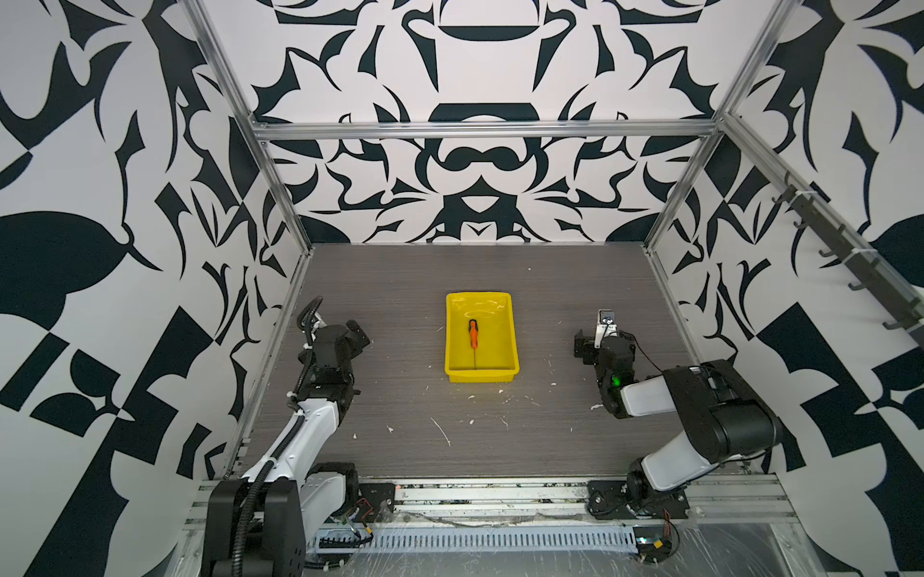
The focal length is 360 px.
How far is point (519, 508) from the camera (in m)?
0.747
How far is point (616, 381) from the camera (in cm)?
74.9
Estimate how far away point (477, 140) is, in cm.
99.5
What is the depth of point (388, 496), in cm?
75.3
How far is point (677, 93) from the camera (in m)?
0.900
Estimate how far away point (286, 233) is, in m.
1.191
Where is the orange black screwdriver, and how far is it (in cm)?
(473, 325), 100.1 cm
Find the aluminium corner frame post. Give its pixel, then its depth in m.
(224, 65), 0.824 m
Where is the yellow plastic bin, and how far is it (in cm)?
(496, 361), 96.7 cm
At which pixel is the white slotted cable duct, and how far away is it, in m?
(379, 540), 0.715 m
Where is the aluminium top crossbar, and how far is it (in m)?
(350, 130), 0.955 m
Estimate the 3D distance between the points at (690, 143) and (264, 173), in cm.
118.9
